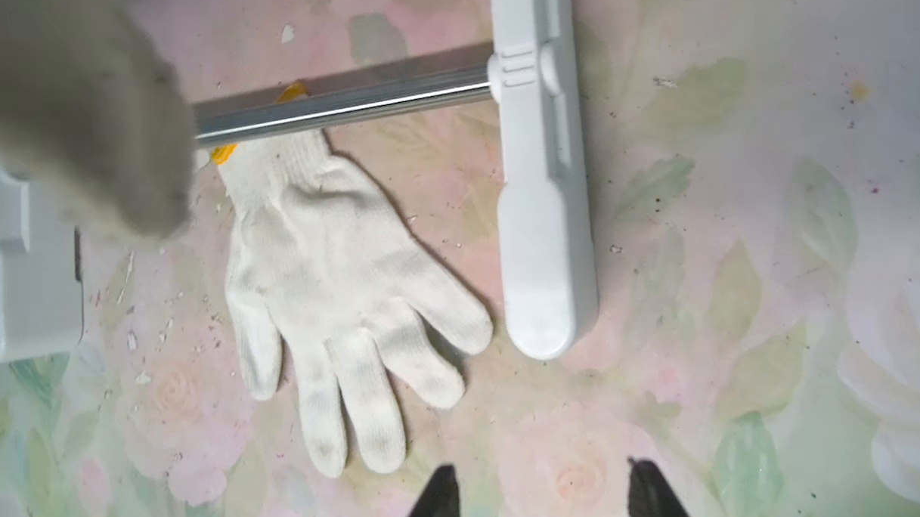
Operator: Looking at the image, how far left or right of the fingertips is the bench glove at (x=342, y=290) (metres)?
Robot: Maybe 0.108 m to the left.
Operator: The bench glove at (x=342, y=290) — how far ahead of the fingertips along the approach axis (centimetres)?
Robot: It's 16.6 cm.
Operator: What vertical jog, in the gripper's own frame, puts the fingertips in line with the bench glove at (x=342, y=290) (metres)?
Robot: You'd move 0.083 m down.
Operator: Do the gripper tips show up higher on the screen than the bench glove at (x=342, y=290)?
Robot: No.
